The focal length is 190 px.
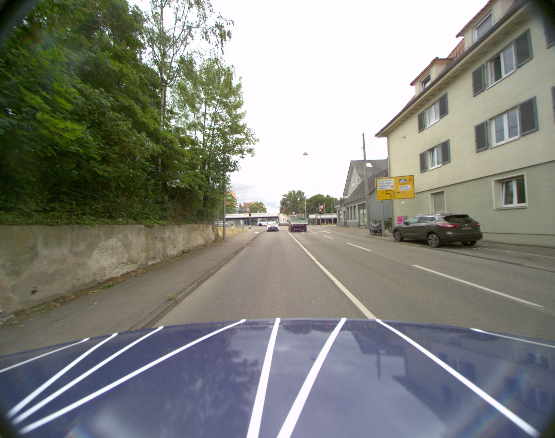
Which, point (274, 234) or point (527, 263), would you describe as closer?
point (527, 263)

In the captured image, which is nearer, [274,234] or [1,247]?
[1,247]

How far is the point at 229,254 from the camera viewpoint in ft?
31.2

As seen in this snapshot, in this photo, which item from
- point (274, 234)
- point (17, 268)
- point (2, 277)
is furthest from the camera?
point (274, 234)

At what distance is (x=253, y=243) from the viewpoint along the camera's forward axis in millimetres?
14307

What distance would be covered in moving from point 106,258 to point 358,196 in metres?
26.0

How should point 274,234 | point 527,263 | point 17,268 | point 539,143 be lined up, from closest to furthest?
point 17,268
point 527,263
point 539,143
point 274,234

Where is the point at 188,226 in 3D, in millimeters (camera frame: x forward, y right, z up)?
(10033, -4616, -261)

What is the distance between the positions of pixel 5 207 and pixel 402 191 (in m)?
17.4

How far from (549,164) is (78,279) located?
15.5 metres

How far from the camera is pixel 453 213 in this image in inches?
456

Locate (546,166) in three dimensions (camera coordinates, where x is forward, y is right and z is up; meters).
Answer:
(7.50, 10.31, 2.08)

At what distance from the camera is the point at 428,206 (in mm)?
13478

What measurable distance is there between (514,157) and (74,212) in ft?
51.8

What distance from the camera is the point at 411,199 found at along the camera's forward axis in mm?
15220

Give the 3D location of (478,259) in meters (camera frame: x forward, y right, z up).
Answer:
(6.93, 7.11, -1.35)

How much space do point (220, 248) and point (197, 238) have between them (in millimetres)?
1550

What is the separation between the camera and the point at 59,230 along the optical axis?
4.07 m

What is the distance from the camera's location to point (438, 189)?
41.3 feet

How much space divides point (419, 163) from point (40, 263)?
18.4 m

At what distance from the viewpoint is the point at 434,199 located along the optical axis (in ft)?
43.1

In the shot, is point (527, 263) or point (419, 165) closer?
point (527, 263)

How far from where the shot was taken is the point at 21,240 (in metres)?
3.45
